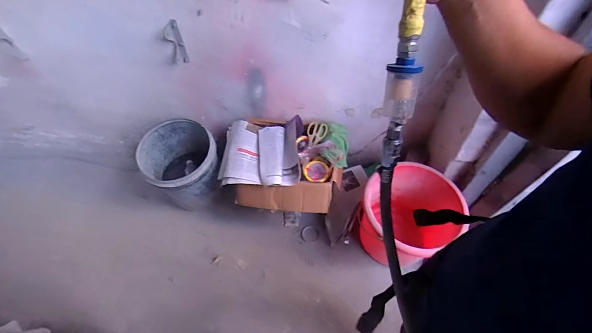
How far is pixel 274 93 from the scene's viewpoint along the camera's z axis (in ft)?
4.112

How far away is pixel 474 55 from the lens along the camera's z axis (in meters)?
0.326

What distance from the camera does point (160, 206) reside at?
150.6cm

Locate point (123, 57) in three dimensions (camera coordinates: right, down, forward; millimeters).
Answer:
(-692, -438, 1197)

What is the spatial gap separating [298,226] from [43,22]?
1294 millimetres

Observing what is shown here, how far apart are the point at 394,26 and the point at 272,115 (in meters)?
0.623

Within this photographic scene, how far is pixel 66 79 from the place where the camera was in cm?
131.1

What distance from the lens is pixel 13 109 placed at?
1.524 meters

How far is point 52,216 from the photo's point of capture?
147.1 centimetres

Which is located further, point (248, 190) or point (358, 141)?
point (358, 141)

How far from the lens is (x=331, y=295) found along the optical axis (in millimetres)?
1266

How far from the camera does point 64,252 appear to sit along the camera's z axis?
1363 mm

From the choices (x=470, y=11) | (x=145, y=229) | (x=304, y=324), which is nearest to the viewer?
(x=470, y=11)

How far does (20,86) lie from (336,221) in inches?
62.61

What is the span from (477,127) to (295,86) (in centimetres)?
67.3

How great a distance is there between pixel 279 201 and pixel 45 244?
116.5 centimetres

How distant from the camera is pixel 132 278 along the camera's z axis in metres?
1.329

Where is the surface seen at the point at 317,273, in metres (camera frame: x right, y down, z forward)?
(0.097, 0.471, 1.320)

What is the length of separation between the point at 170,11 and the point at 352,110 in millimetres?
785

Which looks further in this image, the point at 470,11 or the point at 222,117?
the point at 222,117

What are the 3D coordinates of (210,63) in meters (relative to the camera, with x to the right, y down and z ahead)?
(-0.329, -0.396, 1.153)

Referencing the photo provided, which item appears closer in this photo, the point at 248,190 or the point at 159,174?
the point at 248,190

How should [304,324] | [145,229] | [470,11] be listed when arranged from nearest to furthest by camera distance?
[470,11] → [304,324] → [145,229]
